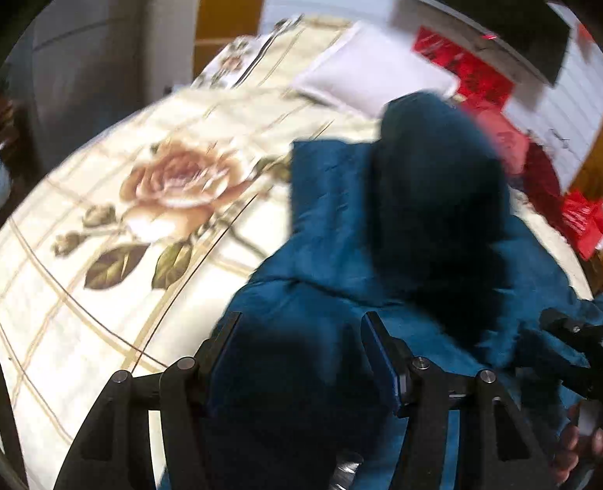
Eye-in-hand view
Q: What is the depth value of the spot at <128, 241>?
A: About 178 millimetres.
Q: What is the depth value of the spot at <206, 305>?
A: About 155 millimetres.
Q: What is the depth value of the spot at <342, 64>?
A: About 496 millimetres.
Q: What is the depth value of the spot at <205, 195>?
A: About 234 millimetres.
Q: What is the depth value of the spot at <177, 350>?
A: About 129 millimetres.
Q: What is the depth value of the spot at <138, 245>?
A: About 178 millimetres.
